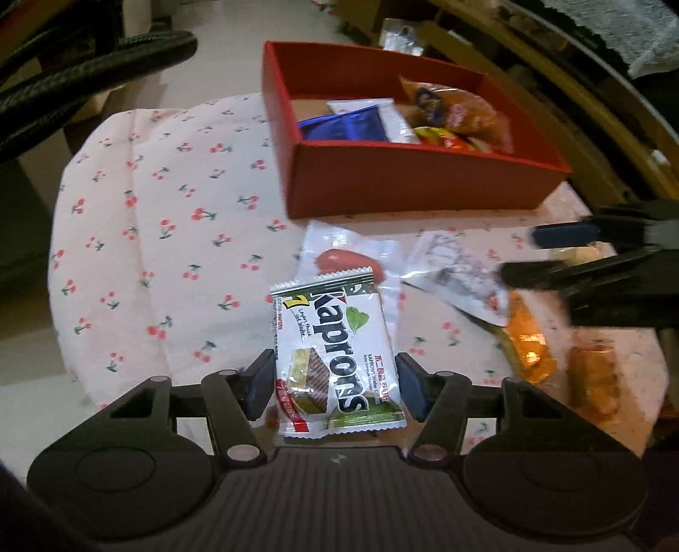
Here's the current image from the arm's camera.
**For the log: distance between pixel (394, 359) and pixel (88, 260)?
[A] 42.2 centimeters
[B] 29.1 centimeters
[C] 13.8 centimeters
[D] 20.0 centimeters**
[D]

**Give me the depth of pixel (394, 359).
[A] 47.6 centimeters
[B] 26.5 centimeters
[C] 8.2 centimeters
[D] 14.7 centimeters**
[D]

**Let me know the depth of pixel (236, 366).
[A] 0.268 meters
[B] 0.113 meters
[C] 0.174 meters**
[C]

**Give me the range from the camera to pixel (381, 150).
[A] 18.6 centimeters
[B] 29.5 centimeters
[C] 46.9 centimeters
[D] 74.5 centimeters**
[A]

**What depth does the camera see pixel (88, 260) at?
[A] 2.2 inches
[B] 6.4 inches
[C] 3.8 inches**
[B]

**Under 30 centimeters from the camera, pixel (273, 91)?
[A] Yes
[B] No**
[A]

